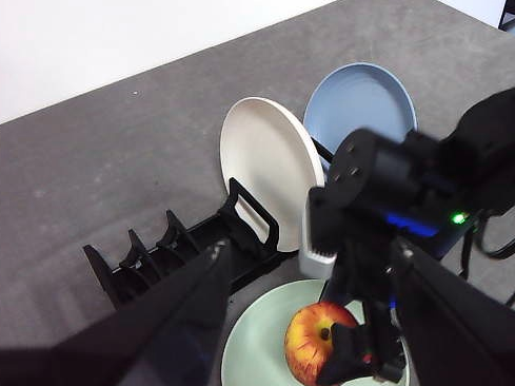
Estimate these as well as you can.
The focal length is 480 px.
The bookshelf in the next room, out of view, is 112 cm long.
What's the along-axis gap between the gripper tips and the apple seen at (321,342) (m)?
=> 0.214 m
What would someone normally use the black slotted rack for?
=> Holding dishes upright
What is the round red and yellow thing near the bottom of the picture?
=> It is an apple.
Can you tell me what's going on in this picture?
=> A black robotic gripper is at work over a grey tabletop with a piece of fruit on a pale green plate, a black rack, and a cream and a blue plate nearby.
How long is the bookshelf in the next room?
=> The bookshelf in the next room is 112 cm long.
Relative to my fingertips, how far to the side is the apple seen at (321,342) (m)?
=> right 0.008 m
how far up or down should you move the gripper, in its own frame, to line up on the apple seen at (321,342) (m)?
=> down 0.218 m
